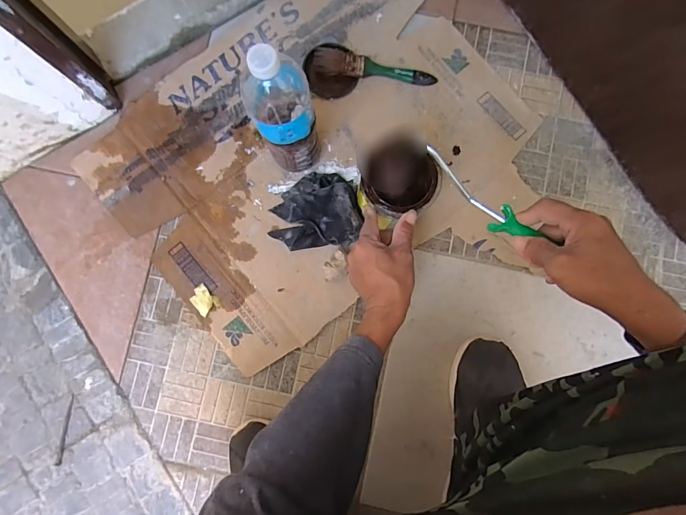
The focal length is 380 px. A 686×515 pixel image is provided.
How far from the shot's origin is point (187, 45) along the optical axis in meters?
0.666

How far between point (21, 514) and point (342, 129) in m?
0.783

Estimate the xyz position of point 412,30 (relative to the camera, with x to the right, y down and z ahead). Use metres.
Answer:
(0.120, -0.390, 0.661)

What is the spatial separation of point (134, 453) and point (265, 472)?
1.316 ft

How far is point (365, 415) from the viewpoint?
38.4 cm

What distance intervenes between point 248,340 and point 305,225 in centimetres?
20.3

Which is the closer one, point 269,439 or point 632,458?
point 632,458

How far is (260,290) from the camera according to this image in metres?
0.615

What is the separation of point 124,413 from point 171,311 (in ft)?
0.567

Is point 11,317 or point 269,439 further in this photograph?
point 11,317

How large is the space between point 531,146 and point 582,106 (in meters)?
0.104

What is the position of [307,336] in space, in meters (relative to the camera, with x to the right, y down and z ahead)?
(-0.056, 0.124, 0.603)

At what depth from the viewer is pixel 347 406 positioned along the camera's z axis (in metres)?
0.372

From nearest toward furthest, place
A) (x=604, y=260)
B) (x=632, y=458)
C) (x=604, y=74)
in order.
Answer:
(x=632, y=458)
(x=604, y=260)
(x=604, y=74)

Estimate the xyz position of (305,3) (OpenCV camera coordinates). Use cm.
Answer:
(-6.4, -43.4, 65.8)

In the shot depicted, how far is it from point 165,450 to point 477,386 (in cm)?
48.3

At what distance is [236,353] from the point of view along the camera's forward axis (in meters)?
0.606

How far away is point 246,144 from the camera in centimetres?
63.7

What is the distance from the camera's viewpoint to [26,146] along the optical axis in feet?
1.997

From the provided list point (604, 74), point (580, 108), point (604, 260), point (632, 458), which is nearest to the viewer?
point (632, 458)

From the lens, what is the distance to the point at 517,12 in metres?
0.654

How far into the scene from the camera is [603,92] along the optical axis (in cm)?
59.5

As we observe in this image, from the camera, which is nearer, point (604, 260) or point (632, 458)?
point (632, 458)
